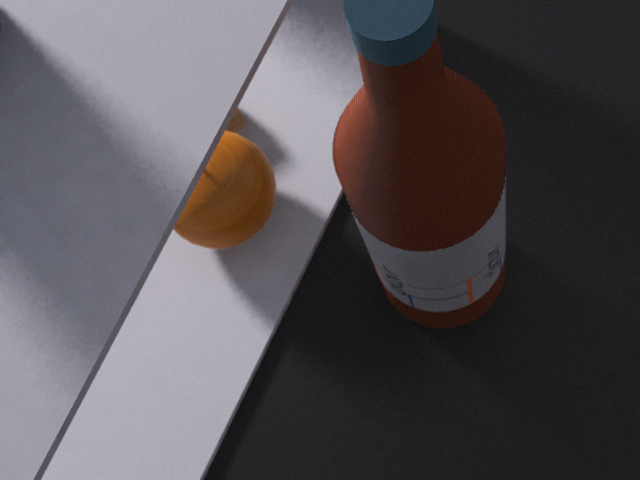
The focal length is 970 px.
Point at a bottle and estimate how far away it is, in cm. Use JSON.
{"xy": [422, 167], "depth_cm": 39.1}
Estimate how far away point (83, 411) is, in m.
0.606
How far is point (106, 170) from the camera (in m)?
0.430
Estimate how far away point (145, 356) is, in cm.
61.0
